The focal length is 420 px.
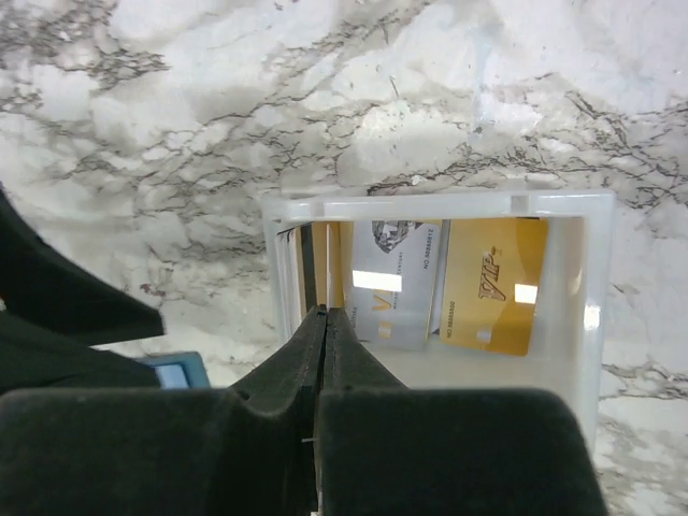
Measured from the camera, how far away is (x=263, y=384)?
8.1 centimetres

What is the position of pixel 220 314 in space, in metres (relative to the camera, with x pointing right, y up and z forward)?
(-0.098, -0.042, 0.328)

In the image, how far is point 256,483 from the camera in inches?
1.93

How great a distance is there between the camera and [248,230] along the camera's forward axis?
302mm

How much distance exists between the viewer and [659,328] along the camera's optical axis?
0.790 feet

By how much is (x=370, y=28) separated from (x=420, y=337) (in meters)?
0.195

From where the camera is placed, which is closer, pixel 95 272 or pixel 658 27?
pixel 658 27

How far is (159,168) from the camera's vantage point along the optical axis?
1.020 ft

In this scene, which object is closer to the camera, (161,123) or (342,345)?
(342,345)

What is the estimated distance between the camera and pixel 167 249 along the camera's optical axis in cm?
32.7

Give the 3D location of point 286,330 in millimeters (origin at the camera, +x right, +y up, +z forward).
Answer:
(-45, -51, 309)

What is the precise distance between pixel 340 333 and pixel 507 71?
0.192m

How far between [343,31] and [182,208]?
0.168m

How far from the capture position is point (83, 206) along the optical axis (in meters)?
0.341

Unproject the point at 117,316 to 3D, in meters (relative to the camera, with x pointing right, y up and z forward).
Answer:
(-0.136, -0.033, 0.248)

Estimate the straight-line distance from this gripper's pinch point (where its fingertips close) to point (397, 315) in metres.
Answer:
0.143

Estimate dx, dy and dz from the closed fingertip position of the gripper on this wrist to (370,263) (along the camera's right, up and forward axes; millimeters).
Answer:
(21, 18, 133)

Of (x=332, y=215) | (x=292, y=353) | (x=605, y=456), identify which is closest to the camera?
(x=292, y=353)

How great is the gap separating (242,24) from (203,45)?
32 mm

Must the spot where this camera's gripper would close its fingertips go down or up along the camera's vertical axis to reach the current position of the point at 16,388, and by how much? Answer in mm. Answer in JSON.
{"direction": "down", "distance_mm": 34}

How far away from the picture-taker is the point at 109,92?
307mm

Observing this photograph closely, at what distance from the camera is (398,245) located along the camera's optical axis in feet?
0.896

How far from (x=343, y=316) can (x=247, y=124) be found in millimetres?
197

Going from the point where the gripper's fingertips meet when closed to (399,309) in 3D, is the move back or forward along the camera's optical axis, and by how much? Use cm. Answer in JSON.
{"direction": "forward", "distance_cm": 13.4}

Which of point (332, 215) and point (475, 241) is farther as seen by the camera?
point (475, 241)

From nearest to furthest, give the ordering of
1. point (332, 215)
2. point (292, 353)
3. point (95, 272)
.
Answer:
point (292, 353) < point (332, 215) < point (95, 272)

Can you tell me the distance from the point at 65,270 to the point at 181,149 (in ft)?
0.385
